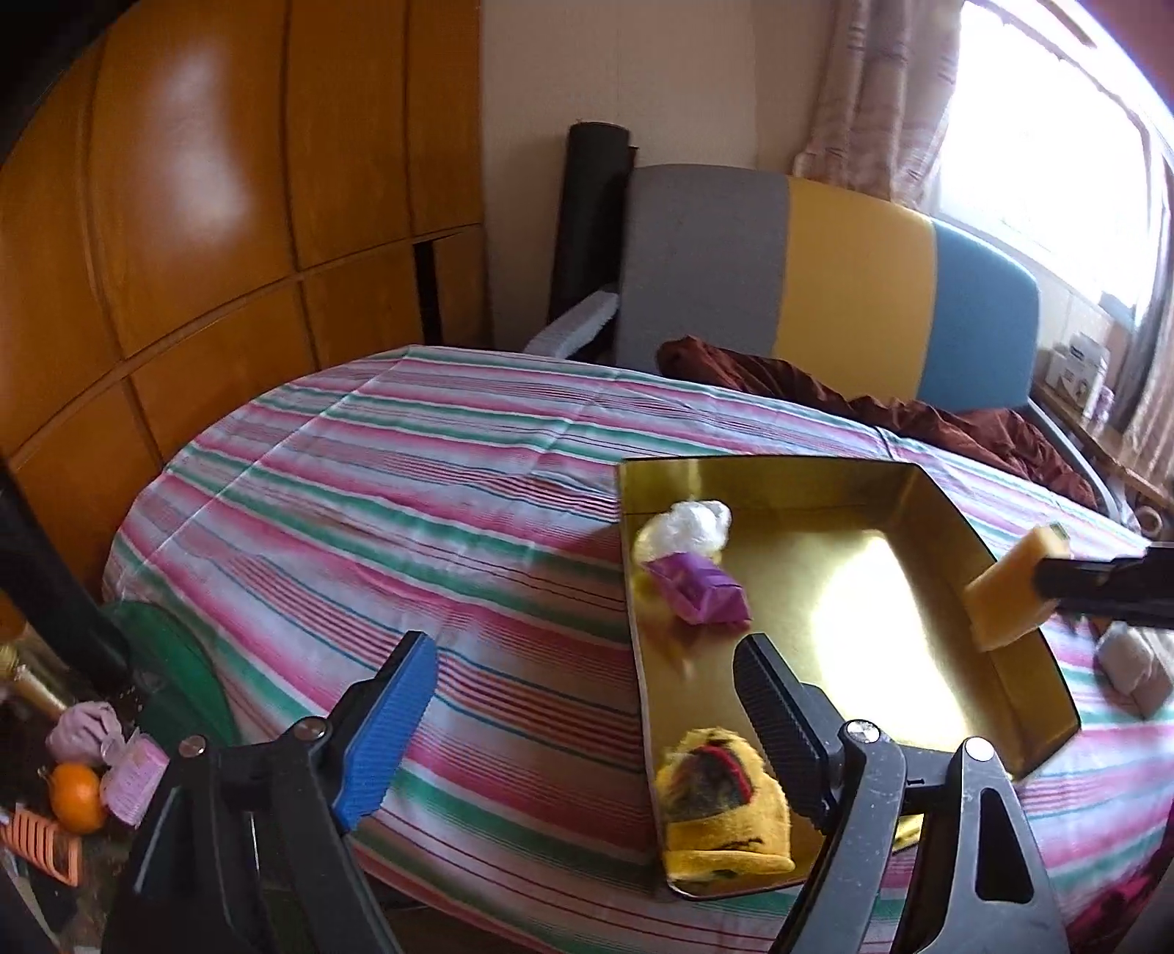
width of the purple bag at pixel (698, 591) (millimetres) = 37
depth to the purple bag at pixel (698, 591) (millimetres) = 241
